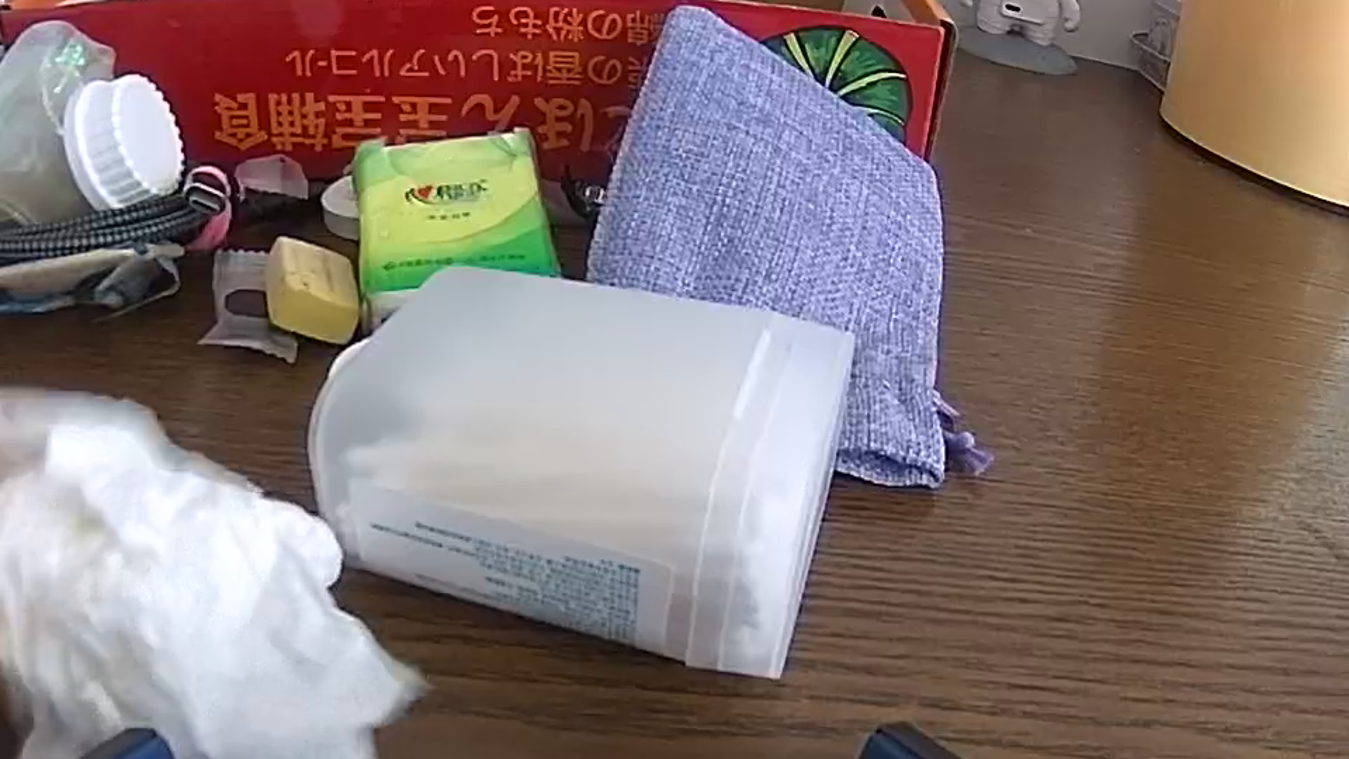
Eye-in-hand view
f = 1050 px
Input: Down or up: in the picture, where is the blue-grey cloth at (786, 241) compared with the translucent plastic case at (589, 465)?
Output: up
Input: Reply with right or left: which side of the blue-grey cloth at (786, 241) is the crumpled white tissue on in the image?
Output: left
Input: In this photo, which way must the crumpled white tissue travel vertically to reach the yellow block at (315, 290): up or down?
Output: up
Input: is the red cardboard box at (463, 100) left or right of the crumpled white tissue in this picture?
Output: right
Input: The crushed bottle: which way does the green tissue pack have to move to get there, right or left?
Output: left
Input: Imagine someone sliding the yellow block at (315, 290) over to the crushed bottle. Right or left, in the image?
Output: left
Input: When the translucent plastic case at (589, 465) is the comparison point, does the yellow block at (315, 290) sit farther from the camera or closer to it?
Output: farther
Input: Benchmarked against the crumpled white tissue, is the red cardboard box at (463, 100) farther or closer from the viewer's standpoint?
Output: farther
